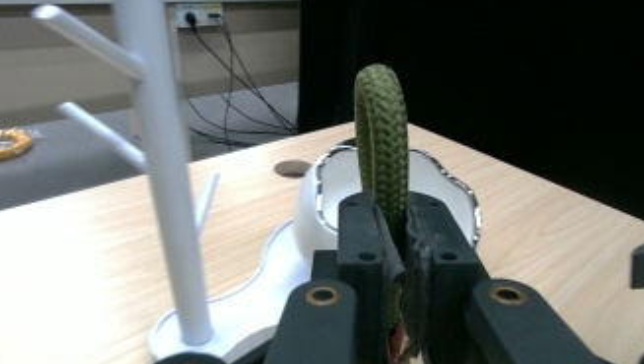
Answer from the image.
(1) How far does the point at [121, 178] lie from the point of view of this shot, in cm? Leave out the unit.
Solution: 185.2
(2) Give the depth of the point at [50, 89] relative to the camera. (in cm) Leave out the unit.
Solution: 143.4
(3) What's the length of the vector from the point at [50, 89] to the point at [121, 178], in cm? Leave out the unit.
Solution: 50.3
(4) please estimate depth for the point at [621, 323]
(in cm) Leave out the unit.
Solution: 32.0
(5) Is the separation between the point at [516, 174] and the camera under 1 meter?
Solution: Yes.
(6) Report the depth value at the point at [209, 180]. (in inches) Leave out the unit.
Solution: 11.0
